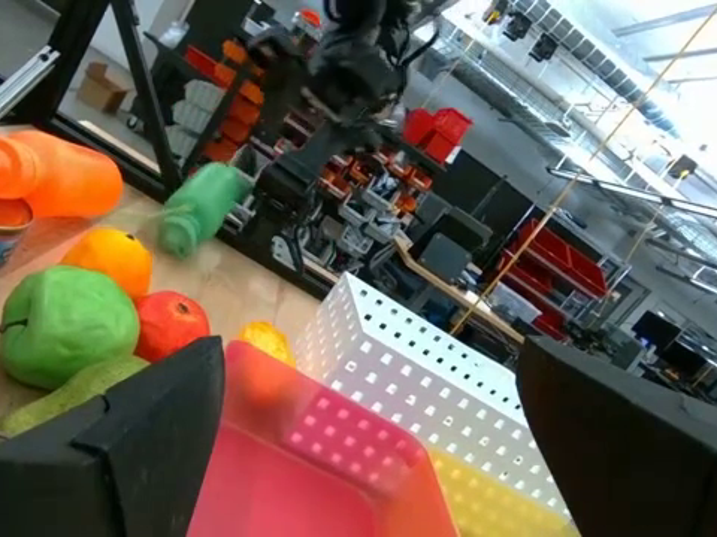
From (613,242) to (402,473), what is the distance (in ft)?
16.64

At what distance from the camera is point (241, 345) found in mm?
355

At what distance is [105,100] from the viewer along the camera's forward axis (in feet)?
13.06

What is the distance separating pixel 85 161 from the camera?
1.526 feet

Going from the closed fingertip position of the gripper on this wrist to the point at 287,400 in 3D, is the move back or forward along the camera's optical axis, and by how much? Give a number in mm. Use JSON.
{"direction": "forward", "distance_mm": 269}

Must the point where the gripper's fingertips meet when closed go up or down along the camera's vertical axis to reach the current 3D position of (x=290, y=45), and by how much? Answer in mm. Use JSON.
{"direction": "up", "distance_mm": 237}

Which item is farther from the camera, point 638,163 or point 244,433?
point 638,163

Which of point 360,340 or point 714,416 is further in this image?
point 360,340

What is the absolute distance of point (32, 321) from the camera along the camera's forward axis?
0.27 m

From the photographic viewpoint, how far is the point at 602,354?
316.6 centimetres

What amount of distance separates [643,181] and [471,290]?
305.9cm

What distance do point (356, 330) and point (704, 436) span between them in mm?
328

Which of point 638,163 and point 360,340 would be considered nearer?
point 360,340

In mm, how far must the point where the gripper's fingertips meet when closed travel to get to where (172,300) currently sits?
283

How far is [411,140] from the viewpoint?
2.34 m

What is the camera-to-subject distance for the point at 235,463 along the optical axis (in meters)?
0.34

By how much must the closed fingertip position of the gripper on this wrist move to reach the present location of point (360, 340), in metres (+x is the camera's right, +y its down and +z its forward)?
(-0.001, 0.037, 0.268)

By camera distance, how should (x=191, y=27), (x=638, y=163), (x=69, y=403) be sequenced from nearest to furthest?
(x=69, y=403) < (x=191, y=27) < (x=638, y=163)

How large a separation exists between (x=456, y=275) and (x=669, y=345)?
11.328 feet

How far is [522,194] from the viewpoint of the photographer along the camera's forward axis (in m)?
4.83

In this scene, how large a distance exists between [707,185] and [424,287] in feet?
11.12

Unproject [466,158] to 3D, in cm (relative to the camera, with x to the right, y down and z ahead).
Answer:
(104.1, -106.8, 479.1)

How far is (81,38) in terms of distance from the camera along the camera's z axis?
62.9 cm

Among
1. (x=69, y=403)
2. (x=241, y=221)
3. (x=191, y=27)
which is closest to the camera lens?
(x=69, y=403)

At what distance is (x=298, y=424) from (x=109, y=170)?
0.35 metres

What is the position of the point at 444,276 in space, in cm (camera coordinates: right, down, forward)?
(42.5, 4.2, 246.6)

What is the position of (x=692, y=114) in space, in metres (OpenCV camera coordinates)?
(2.809, -1.307, 4.277)
